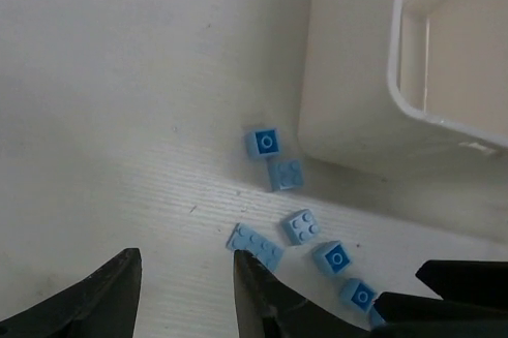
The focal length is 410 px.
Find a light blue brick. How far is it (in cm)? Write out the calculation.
Pixel: (262, 141)
Endpoints: (247, 146), (278, 141)
Size in pixels = √((278 - 247)² + (146 - 141)²) = 31 px
Physical size ≈ 1.9 cm
Distance = focal length × physical size / size in pixels = 410 × 1.9 / 31 = 25.1 cm
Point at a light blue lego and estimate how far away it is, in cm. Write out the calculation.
Pixel: (331, 256)
Endpoints: (323, 244), (339, 273)
Size in pixels = √((339 - 323)² + (273 - 244)²) = 33 px
Physical size ≈ 2.0 cm
Distance = focal length × physical size / size in pixels = 410 × 2.0 / 33 = 24.8 cm
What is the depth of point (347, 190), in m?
0.256
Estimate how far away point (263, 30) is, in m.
0.248
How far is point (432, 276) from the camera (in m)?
0.215
